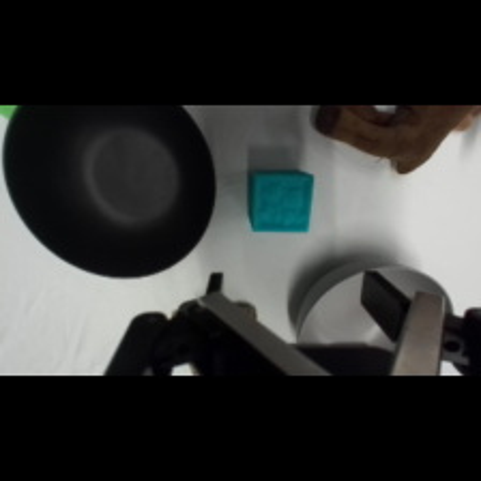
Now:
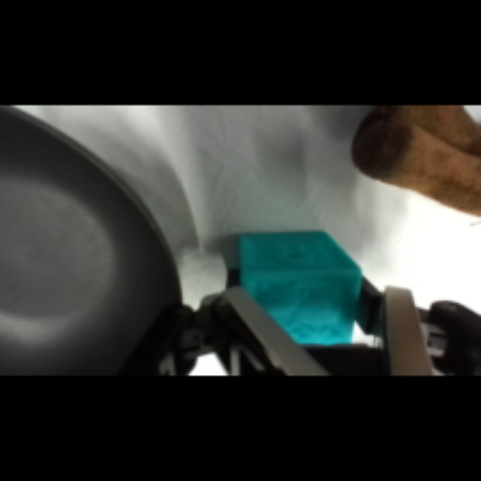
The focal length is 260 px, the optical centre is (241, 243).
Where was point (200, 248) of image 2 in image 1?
[230, 177]
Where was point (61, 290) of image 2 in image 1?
[144, 202]
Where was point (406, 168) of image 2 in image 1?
[339, 128]
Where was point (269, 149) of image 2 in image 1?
[272, 120]
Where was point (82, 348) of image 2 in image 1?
[156, 237]
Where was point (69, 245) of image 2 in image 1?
[154, 172]
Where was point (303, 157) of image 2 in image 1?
[290, 126]
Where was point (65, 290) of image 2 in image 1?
[147, 202]
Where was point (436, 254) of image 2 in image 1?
[365, 187]
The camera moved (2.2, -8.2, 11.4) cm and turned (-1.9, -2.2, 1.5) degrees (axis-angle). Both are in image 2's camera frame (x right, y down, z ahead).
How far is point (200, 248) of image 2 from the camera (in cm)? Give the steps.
Same point in image 1: (230, 177)
Lens distortion: small
With the camera's turn undone = (230, 177) rotated by (1.9, 2.2, -1.5) degrees = (238, 168)
Shift in y = 168 - 248 = -80 px
Pixels from centre = 168 - 243 = -75 px
Depth = (focal length * move down - pixels from centre * move ahead) / shift = (260 * (-8.2) - (-75) * 11.4) / (-80) = (-2132 - (-855)) / (-80) = -1277 / (-80) = 16.0 cm
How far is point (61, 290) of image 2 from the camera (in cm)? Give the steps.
Same point in image 1: (144, 202)
Lens distortion: small
With the camera's turn undone = (144, 202) rotated by (1.9, 2.2, -1.5) degrees = (154, 196)
Shift in y = 196 - 290 = -94 px
Pixels from centre = 196 - 243 = -47 px
Depth = (focal length * move down - pixels from centre * move ahead) / shift = (260 * (-8.2) - (-47) * 11.4) / (-94) = (-2132 - (-535.8)) / (-94) = -1596.2 / (-94) = 17.0 cm
